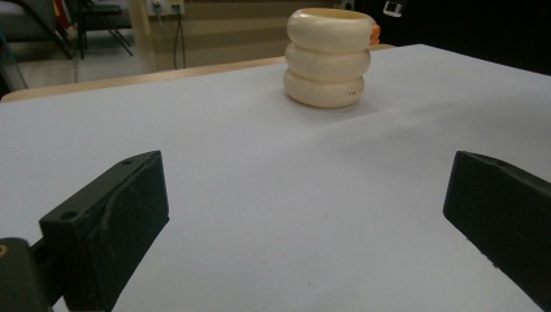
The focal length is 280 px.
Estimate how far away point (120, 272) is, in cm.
6.7
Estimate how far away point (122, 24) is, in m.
2.73
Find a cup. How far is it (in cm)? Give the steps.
Pixel: (328, 59)
Edges: (285, 54), (369, 61)
Apparent size = sqrt((369 - 285)^2 + (61 - 54)^2) = 84 px
Physical size: about 9.7 cm
Distance = focal length * physical size / apparent size = 280 * 9.7 / 84 = 32.3 cm
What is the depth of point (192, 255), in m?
0.17
